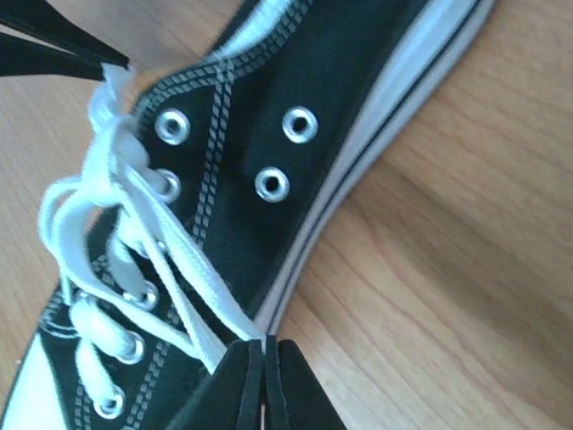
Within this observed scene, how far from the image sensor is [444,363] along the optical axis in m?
0.13

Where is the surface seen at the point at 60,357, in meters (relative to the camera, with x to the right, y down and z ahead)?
(-0.076, 0.048, 0.158)

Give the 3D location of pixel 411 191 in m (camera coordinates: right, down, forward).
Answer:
(0.037, -0.007, 0.144)

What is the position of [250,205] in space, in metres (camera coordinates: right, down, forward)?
(-0.010, -0.003, 0.131)

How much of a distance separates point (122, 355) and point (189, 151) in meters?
0.06

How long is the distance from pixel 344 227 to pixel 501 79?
62 mm

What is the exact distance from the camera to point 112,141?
124 mm

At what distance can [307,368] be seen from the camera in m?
0.08

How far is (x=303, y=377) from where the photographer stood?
7.5 cm

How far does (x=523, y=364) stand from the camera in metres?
0.12

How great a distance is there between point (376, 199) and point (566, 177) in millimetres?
50

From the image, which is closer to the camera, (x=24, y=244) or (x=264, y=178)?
(x=264, y=178)

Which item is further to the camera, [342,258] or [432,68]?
[342,258]

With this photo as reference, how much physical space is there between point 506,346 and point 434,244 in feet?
0.10

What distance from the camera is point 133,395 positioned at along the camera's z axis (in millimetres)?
142

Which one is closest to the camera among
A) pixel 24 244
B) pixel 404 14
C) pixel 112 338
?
pixel 404 14

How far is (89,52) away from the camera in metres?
0.19

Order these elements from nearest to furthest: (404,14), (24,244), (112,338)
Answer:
1. (404,14)
2. (112,338)
3. (24,244)

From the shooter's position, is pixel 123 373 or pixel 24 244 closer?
pixel 123 373

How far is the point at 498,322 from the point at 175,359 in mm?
89

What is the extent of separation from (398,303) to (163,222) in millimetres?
71

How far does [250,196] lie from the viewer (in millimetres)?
131

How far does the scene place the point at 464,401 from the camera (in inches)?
5.04
